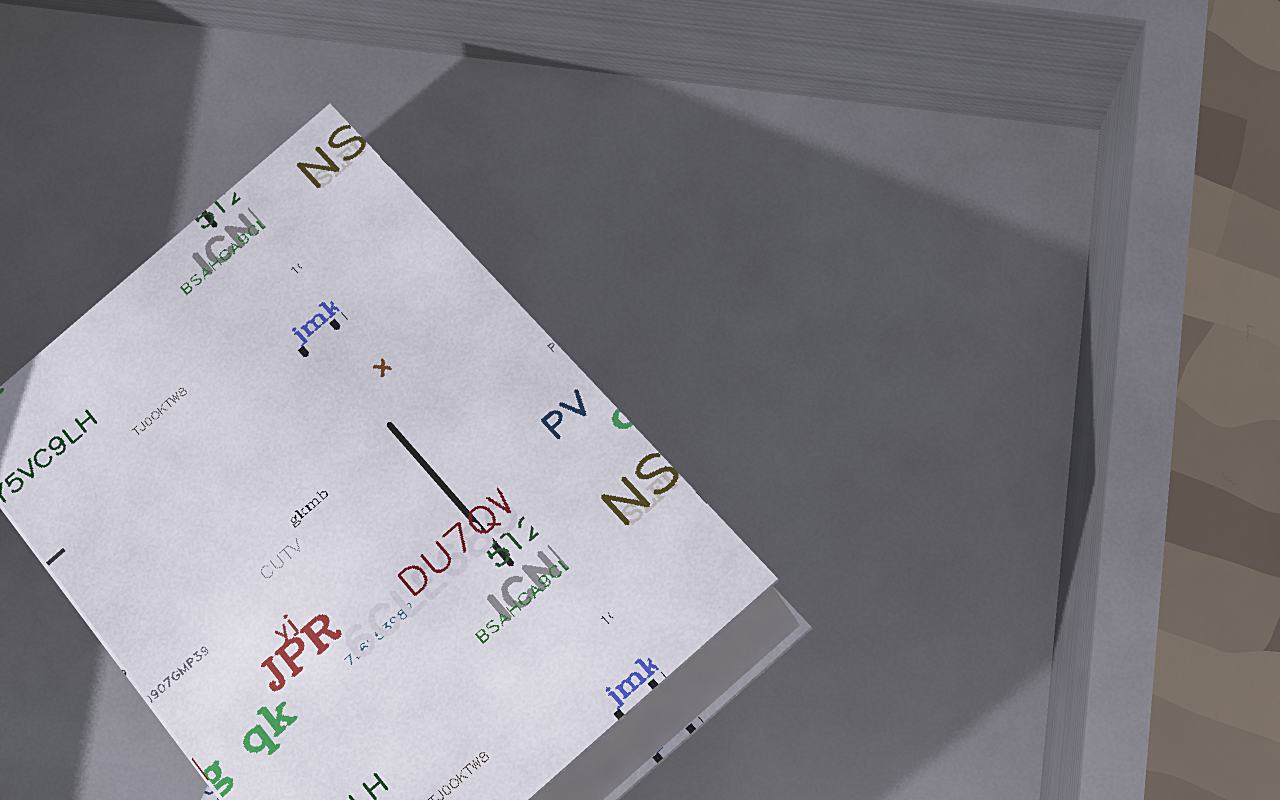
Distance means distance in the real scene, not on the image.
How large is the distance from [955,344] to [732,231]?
61 mm

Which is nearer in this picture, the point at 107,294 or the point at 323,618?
the point at 323,618

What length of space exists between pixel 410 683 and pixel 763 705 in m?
0.11

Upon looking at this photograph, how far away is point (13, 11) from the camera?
755 mm

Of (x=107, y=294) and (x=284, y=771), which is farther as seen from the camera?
(x=107, y=294)

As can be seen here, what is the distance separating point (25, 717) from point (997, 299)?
251 millimetres

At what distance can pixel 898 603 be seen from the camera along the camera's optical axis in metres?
0.72

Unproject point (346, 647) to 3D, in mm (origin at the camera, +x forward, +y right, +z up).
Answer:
(644, -62, -52)

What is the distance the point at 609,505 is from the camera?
63.9 centimetres

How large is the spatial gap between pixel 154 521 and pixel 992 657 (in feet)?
0.65

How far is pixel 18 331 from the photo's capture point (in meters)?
0.73

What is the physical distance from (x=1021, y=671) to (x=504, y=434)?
143 millimetres

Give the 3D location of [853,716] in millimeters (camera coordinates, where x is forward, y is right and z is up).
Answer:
(710, 50, -74)

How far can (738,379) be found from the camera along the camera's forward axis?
731 mm

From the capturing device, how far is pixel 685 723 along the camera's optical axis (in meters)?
0.64

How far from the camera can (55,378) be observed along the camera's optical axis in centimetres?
69.8

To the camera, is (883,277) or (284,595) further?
(883,277)

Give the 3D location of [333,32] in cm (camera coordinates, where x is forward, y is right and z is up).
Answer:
(74.7, -7.5, 9.0)

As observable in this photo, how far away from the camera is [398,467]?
65.9cm

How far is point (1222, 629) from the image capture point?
719mm

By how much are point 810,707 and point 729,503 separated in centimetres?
5.2
